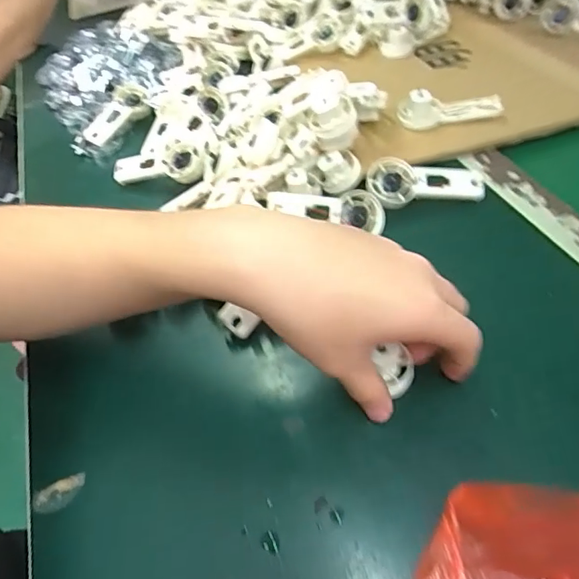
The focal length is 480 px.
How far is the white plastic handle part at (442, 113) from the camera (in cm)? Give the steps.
Endpoints: (397, 109), (504, 109)
True span ~ 10.0 cm
Span in pixels = 504 - 397 = 107 px
Distance from the camera = focal length * true span / span in pixels = 480 * 10.0 / 107 = 44.9 cm
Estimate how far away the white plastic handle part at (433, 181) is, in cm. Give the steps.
Endpoints: (365, 183), (484, 183)
True span ~ 9.9 cm
Span in pixels = 484 - 365 = 119 px
Distance from the camera = focal length * true span / span in pixels = 480 * 9.9 / 119 = 39.9 cm
